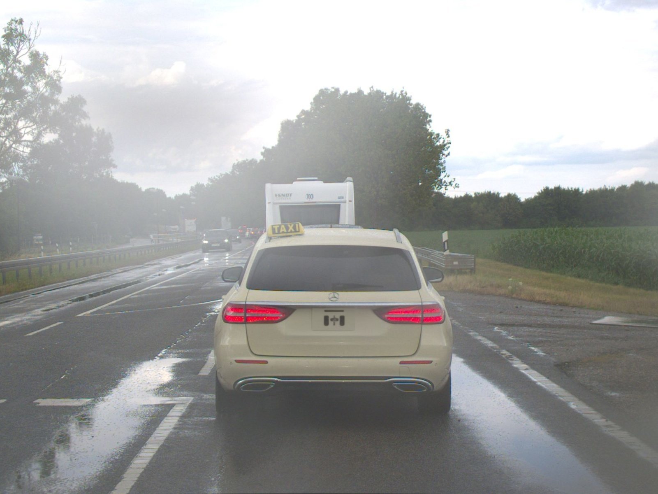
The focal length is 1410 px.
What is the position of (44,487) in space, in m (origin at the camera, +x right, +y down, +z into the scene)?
(-1.73, 1.45, 8.53)

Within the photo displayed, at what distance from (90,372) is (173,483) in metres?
6.40

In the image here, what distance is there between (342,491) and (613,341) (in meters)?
11.4

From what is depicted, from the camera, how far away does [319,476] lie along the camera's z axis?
8748 mm

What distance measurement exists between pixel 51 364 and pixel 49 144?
44.8 m

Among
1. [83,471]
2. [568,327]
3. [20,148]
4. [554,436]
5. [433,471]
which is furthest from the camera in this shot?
[20,148]

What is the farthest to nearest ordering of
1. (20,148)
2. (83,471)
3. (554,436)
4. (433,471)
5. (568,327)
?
1. (20,148)
2. (568,327)
3. (554,436)
4. (433,471)
5. (83,471)

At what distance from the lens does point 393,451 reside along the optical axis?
31.9ft

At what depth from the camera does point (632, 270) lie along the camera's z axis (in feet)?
156

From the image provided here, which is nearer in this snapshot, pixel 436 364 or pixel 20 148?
pixel 436 364

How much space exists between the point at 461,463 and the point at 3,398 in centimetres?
498

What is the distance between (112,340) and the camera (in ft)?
62.0

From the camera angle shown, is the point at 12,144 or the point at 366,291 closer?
the point at 366,291

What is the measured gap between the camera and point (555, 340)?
18.8m

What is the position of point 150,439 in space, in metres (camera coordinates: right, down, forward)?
(-1.30, 1.39, 10.26)

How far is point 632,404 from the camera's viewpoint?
12667mm

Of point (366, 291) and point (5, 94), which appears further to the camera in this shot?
point (5, 94)

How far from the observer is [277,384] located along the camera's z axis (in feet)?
32.8

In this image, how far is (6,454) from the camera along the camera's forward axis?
9682 millimetres

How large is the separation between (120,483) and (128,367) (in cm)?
693

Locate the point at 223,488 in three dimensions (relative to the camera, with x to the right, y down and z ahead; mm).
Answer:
(-633, 1440, 8464)

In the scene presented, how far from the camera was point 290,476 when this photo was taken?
8.87 metres

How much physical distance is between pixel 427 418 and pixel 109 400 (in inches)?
136
